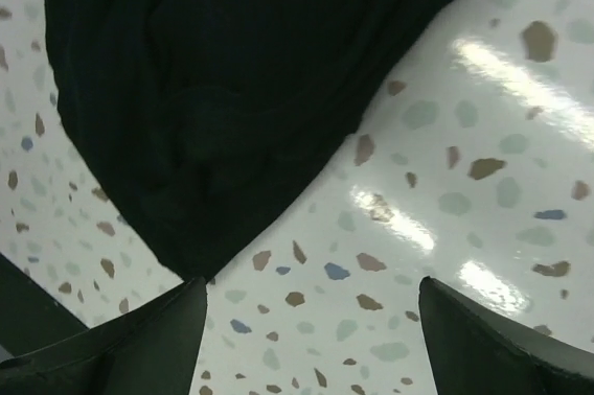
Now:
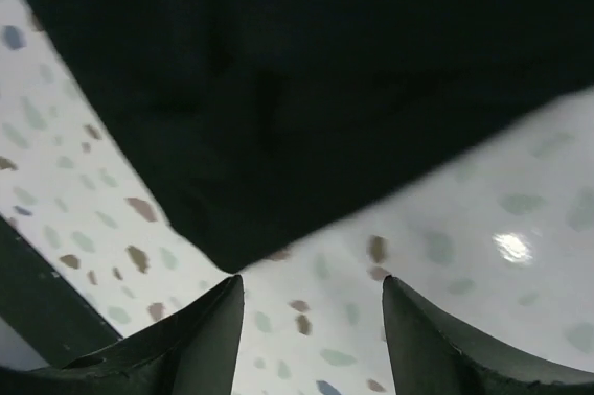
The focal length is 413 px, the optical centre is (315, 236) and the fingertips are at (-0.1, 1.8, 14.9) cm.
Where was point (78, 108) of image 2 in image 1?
[65, 172]
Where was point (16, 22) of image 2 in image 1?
[28, 134]
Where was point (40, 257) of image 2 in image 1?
[45, 293]
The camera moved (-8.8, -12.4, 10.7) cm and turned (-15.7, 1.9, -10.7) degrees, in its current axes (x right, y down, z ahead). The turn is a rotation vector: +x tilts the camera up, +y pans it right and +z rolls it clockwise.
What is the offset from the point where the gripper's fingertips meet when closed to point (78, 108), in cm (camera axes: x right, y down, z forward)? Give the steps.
Same point in image 1: (65, 172)
Lens distortion: small
With the camera's turn undone = (65, 172) rotated by (15.7, -1.9, 10.7) degrees = (48, -10)
Parallax in y = -10 − 108 = -118 px
Pixels from centre = -10 − 236 = -246 px
Depth = (focal length × move down − pixels from centre × move ahead) / parallax = (413 × (-12.4) − (-246) × 10.7) / (-118) = (-5121.2 − (-2632.2)) / (-118) = -2489 / (-118) = 21.1 cm
Right of the camera ≈ -12.3 cm
Down from the camera ≈ -6.7 cm
Offset = (right, down, depth) − fingertips = (-12.3, -6.7, 21.1) − (-0.1, 1.8, 14.9) = (-12.2, -8.5, 6.2) cm
Between the fingers? no
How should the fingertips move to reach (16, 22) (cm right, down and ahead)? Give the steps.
Same point in image 1: (28, 134)
Lens distortion: small
With the camera's turn undone = (28, 134) rotated by (15.7, -1.9, 10.7) degrees = (5, -68)
Parallax in y = -68 − 22 = -90 px
Pixels from centre = -68 − 236 = -304 px
Depth = (focal length × move down − pixels from centre × move ahead) / parallax = (413 × (-12.4) − (-304) × 10.7) / (-90) = (-5121.2 − (-3252.8)) / (-90) = -1868.4 / (-90) = 20.8 cm
Right of the camera ≈ -15.3 cm
Down from the camera ≈ -11.0 cm
Offset = (right, down, depth) − fingertips = (-15.3, -11.0, 20.8) − (-0.1, 1.8, 14.9) = (-15.2, -12.8, 5.9) cm
Between the fingers? no
